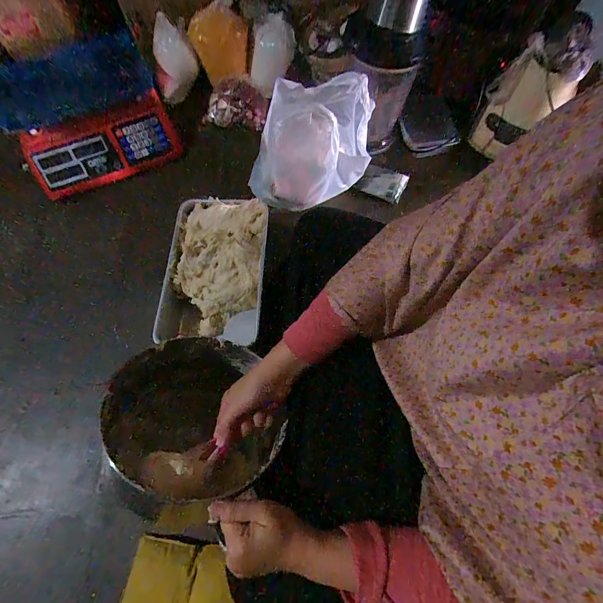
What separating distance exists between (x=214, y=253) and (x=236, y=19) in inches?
23.11

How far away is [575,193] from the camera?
0.573 ft

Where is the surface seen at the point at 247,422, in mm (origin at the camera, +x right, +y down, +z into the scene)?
(-68, 152, 400)

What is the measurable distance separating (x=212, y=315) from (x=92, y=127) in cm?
50.8

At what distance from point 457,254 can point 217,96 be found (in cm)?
73.5

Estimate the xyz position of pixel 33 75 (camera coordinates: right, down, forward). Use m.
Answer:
(-0.531, -0.449, 0.632)

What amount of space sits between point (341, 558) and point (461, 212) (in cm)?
35.5

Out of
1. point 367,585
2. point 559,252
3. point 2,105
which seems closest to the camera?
point 559,252

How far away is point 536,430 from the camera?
21.0 cm

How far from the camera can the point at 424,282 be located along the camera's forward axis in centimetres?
31.4

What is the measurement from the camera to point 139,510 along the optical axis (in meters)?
0.502

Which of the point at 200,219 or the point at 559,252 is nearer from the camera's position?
the point at 559,252

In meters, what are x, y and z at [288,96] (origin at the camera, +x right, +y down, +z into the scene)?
(-0.022, -0.331, 0.513)

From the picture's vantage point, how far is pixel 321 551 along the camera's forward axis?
0.331 meters

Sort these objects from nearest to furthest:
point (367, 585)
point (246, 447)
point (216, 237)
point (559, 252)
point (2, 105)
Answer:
point (559, 252) → point (367, 585) → point (246, 447) → point (216, 237) → point (2, 105)

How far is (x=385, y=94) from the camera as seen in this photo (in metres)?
0.634

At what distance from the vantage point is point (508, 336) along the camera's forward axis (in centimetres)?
20.7

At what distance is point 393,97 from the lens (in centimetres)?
64.4

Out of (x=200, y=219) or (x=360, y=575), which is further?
(x=200, y=219)

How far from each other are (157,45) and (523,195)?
0.955 metres

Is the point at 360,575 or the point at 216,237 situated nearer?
the point at 360,575

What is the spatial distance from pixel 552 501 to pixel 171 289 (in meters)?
0.573

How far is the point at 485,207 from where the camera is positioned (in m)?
0.235
